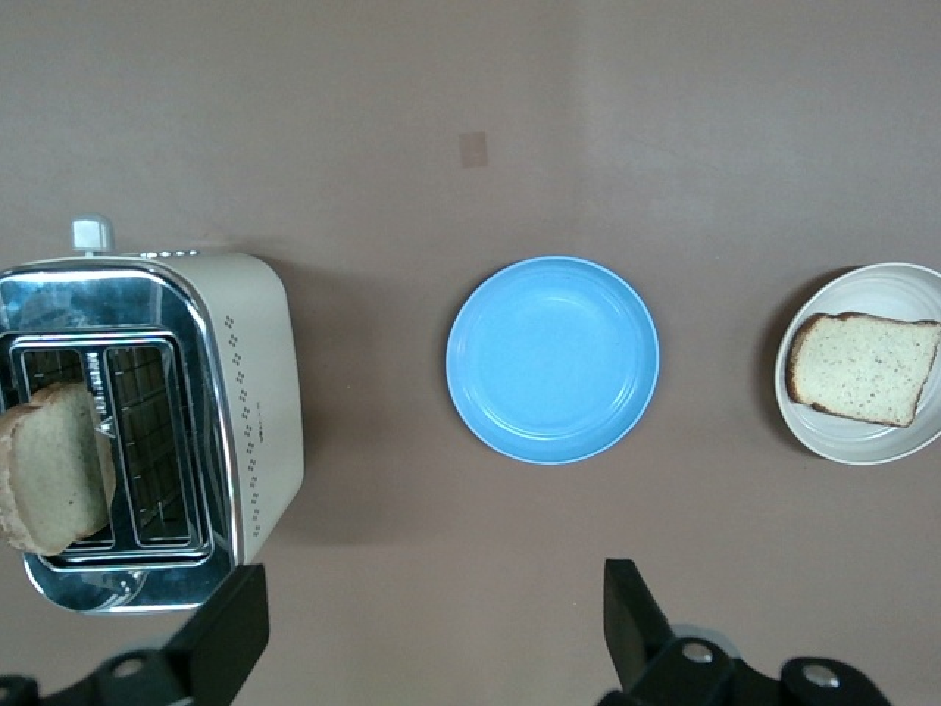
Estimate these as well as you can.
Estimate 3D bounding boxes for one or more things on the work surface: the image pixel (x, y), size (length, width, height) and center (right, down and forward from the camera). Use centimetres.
1. blue plate: [552, 359]; [19.4, 19.2, 1.7]; [7.7, 0.9, 54.1] cm

